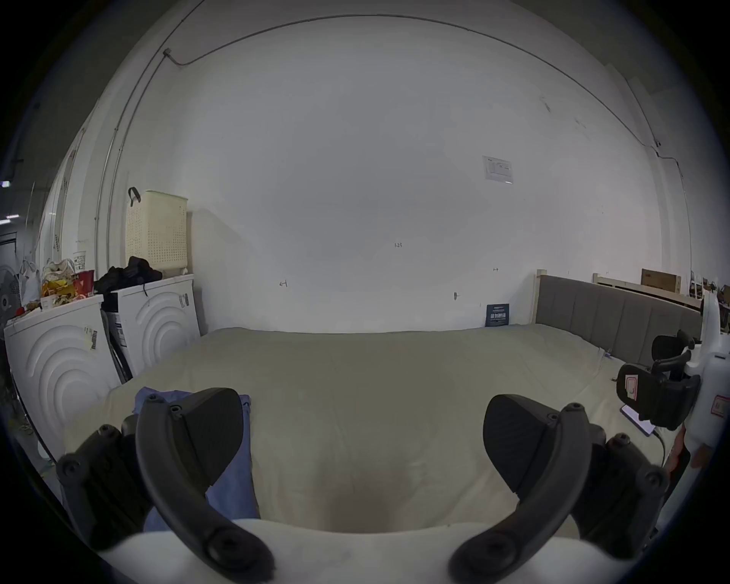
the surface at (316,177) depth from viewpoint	42 inches
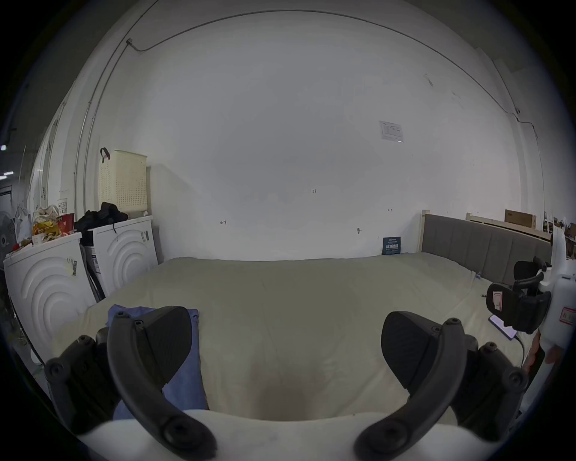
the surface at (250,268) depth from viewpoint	40 inches
